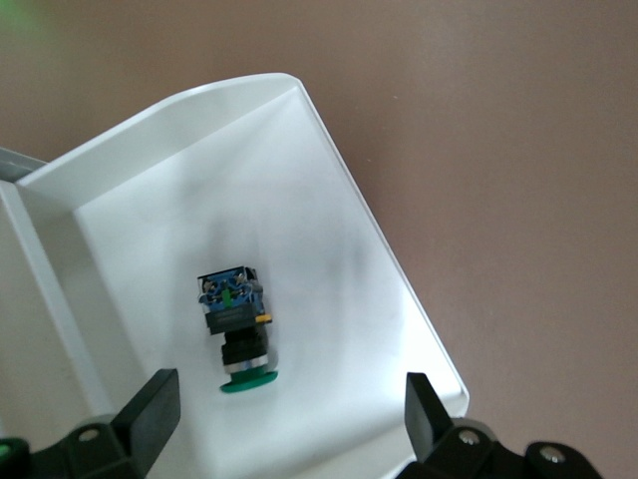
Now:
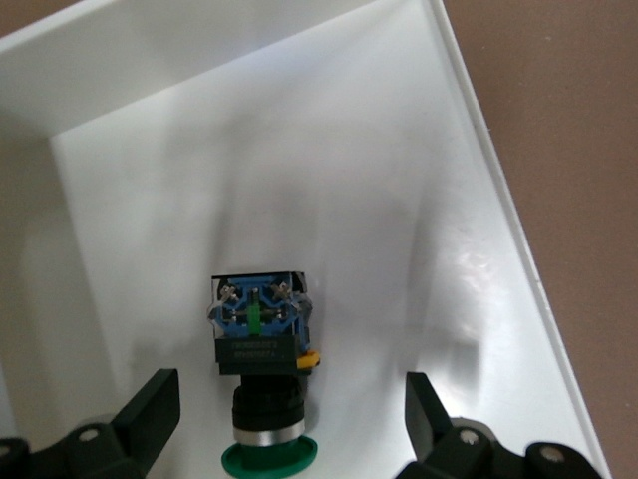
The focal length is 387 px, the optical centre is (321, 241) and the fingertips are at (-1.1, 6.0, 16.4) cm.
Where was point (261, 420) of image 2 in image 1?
[239, 355]
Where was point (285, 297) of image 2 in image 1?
[243, 282]
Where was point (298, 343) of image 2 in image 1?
[255, 307]
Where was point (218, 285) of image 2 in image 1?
[202, 282]
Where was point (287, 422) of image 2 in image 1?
[256, 354]
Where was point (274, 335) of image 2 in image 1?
[240, 304]
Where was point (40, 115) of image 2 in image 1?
[69, 197]
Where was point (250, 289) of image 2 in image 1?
[221, 281]
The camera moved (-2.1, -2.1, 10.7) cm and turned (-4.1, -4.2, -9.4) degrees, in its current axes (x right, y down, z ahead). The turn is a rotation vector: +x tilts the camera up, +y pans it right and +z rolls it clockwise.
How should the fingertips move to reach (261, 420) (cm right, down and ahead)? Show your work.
In image 1: (239, 355)
Lens distortion: small
Without the rotation = (239, 355) rotated by (4.1, 4.2, 9.4) degrees = (255, 312)
Disparity in y = 312 - 420 = -108 px
Pixels from centre = 312 - 241 = 71 px
Depth = (focal length × move down - pixels from centre × move ahead) / disparity = (387 × (-2.1) - 71 × 10.7) / (-108) = (-812.7 - 759.7) / (-108) = -1572.4 / (-108) = 14.6 cm
Right of the camera = (x - centre x) × depth / focal length = (261 - 321) × 14.6 / 387 = -2.3 cm
Down from the camera = (y - centre y) × depth / focal length = (420 - 241) × 14.6 / 387 = 6.8 cm
Offset = (right, down, depth) - fingertips = (-2.3, 6.8, 14.6) - (-1.1, 6.0, 16.4) = (-1.2, 0.8, -1.8) cm
Between the fingers? yes
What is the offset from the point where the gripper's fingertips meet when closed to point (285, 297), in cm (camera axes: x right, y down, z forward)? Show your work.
In image 1: (243, 282)
Lens distortion: small
Without the rotation = (243, 282) rotated by (4.1, 4.2, 9.4) degrees = (269, 243)
Disparity in y = 243 - 297 = -54 px
Pixels from centre = 243 - 241 = 2 px
Depth = (focal length × move down - pixels from centre × move ahead) / disparity = (387 × (-2.1) - 2 × 10.7) / (-54) = (-812.7 - 21.4) / (-54) = -834.1 / (-54) = 15.4 cm
Right of the camera = (x - centre x) × depth / focal length = (285 - 321) × 15.4 / 387 = -1.4 cm
Down from the camera = (y - centre y) × depth / focal length = (297 - 241) × 15.4 / 387 = 2.2 cm
Offset = (right, down, depth) - fingertips = (-1.4, 2.2, 15.4) - (-1.1, 6.0, 16.4) = (-0.3, -3.8, -1.0) cm
Between the fingers? no
